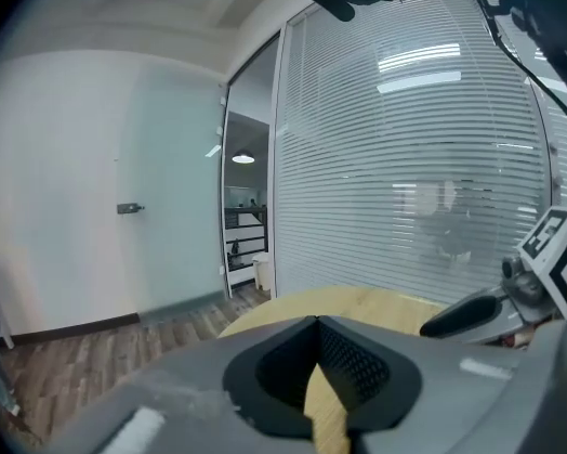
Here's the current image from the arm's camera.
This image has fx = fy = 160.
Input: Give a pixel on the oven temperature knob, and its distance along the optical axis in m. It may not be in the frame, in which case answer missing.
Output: missing
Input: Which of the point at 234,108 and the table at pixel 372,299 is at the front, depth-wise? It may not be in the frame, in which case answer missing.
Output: The table at pixel 372,299
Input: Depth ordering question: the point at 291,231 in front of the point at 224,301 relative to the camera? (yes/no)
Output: Yes
